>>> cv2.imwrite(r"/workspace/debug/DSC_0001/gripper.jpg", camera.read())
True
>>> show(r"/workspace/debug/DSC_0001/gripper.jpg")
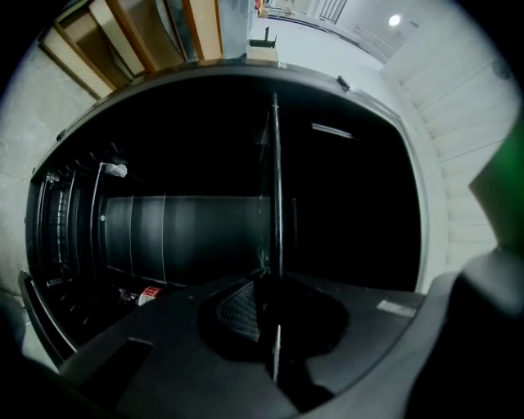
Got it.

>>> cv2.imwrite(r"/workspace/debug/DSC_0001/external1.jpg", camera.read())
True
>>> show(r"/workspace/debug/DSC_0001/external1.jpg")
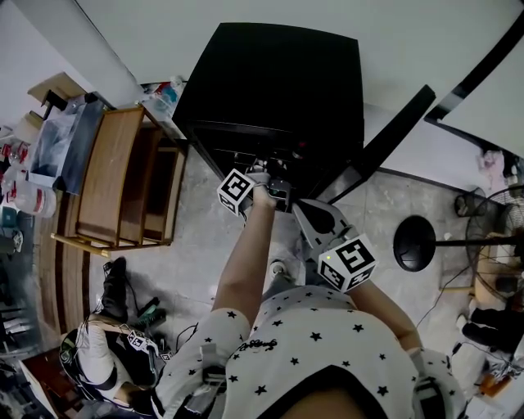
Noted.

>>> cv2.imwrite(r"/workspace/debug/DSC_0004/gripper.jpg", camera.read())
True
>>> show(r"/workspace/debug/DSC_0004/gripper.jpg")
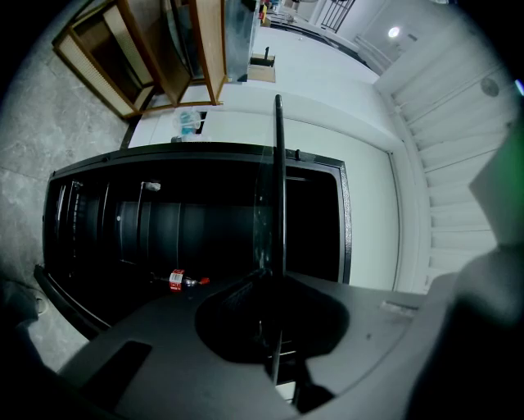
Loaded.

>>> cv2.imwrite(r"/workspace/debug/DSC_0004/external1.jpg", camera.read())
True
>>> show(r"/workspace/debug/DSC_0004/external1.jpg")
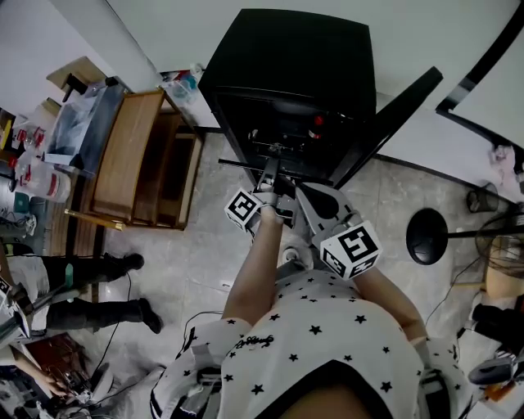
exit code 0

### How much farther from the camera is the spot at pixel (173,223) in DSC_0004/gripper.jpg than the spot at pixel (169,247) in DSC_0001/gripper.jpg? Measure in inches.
4.5 in

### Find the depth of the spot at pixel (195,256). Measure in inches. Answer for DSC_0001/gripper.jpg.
~12.1 in

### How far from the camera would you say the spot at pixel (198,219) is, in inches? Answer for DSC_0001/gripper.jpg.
~12.6 in

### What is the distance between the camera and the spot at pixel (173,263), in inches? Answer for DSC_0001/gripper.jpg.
~11.6 in

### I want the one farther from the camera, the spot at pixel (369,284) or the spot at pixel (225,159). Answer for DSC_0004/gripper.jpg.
The spot at pixel (369,284)

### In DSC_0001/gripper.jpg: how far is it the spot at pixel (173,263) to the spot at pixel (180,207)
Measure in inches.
~6.6 in

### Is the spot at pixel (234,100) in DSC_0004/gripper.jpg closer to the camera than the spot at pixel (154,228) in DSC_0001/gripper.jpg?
No

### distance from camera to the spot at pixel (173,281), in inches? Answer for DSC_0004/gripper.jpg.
~8.9 in

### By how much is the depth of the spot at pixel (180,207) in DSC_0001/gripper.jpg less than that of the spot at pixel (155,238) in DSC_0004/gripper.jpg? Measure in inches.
2.9 in

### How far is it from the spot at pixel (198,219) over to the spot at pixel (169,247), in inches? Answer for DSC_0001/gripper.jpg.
~4.9 in

